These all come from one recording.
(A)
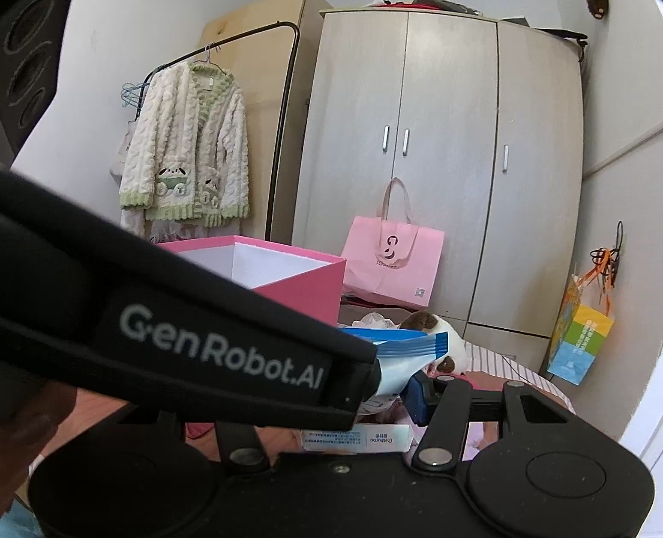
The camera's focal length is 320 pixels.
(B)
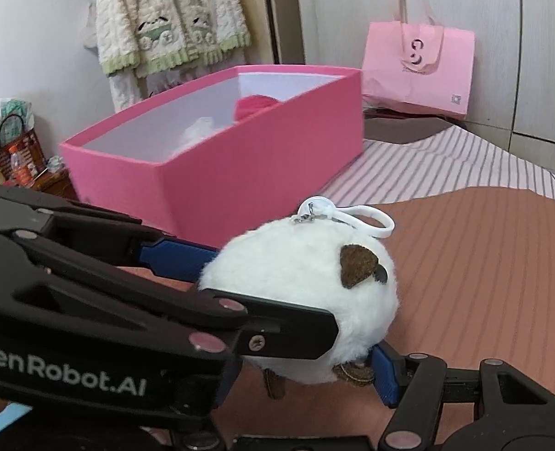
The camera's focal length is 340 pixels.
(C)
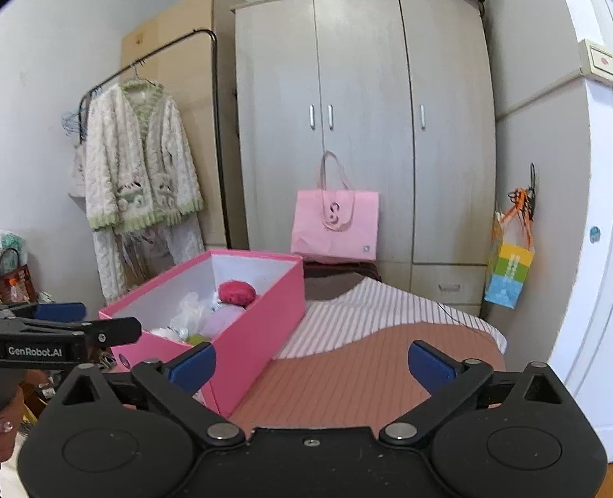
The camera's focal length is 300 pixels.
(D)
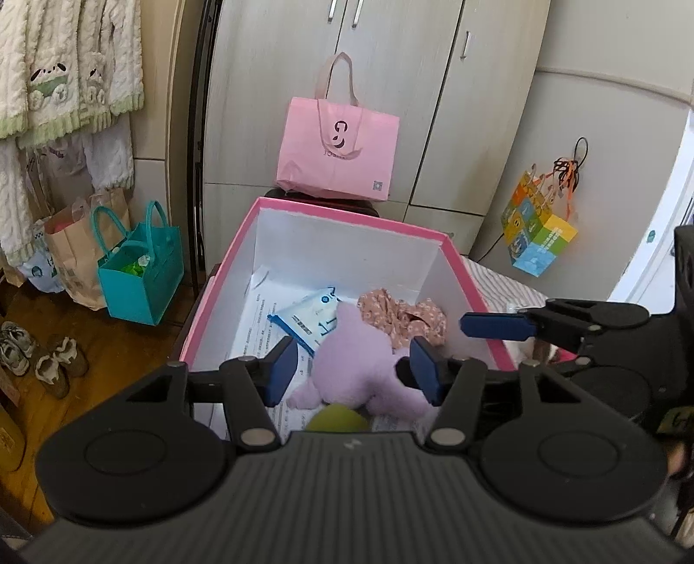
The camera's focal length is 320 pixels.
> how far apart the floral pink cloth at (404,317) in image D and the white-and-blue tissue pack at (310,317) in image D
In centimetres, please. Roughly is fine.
9 cm
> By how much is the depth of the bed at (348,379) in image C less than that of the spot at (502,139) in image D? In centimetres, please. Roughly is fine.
64 cm
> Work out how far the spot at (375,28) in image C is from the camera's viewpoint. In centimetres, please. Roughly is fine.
94 cm
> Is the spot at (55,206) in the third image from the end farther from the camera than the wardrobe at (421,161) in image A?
no
